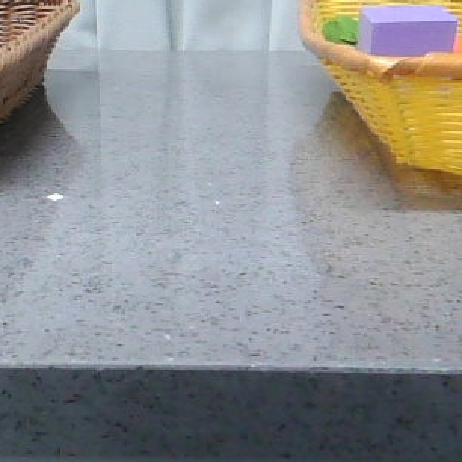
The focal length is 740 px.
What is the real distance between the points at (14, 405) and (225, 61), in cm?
65.5
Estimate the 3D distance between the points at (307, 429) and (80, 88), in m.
0.669
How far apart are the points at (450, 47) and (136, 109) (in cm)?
40.6
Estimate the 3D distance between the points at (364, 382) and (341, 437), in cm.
2.3
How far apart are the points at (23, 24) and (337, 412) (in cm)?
53.2
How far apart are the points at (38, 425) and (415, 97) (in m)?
0.227
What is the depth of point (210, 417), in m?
0.258
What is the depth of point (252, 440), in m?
0.261
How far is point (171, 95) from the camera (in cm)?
86.6
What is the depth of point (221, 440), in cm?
26.1
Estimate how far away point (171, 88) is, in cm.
86.1
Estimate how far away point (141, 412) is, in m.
0.258
